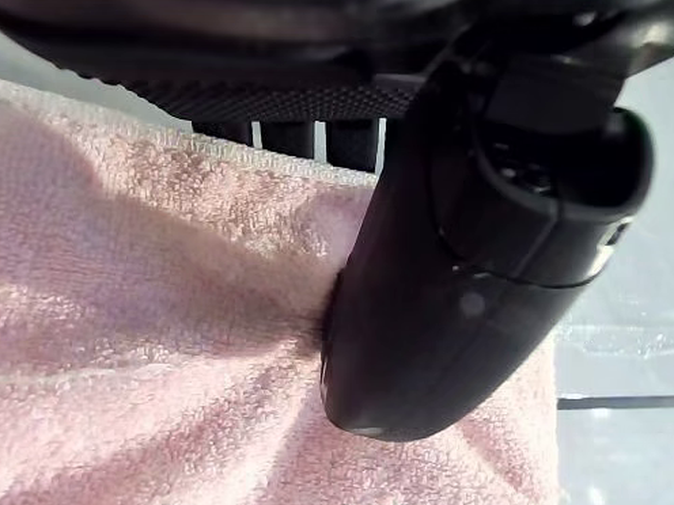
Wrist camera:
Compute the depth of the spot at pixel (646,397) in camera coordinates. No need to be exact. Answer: It's about 8 inches away.
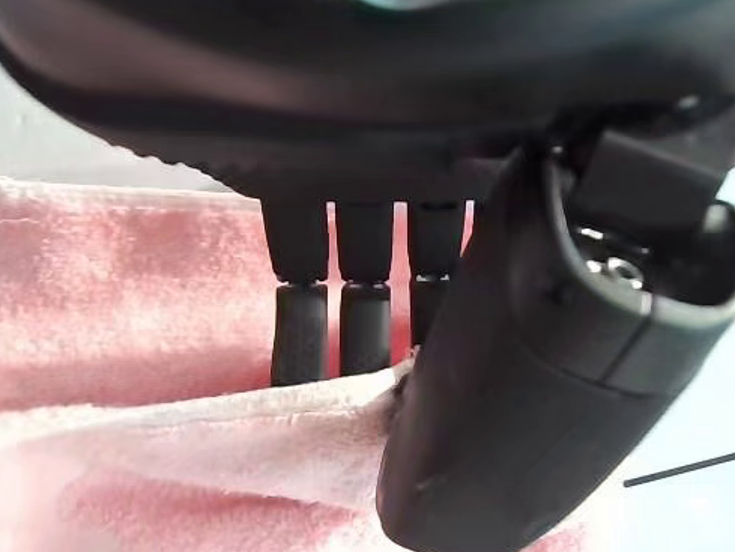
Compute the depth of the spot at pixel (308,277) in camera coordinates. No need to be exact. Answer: It's about 5 inches away.
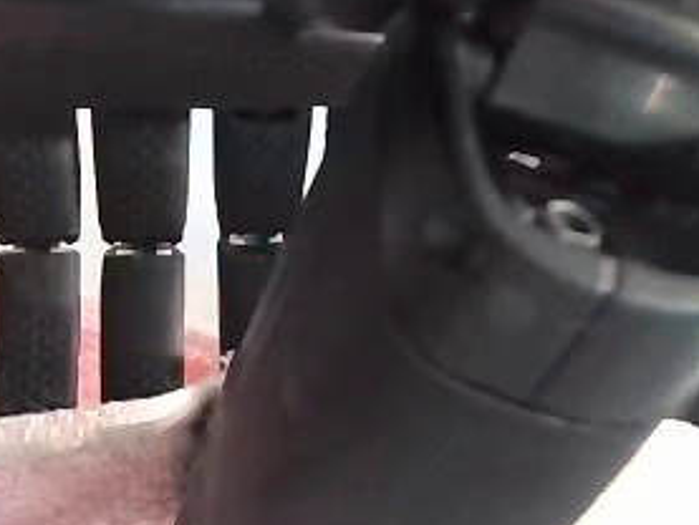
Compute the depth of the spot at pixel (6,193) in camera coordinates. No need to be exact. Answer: It's about 5 inches away.
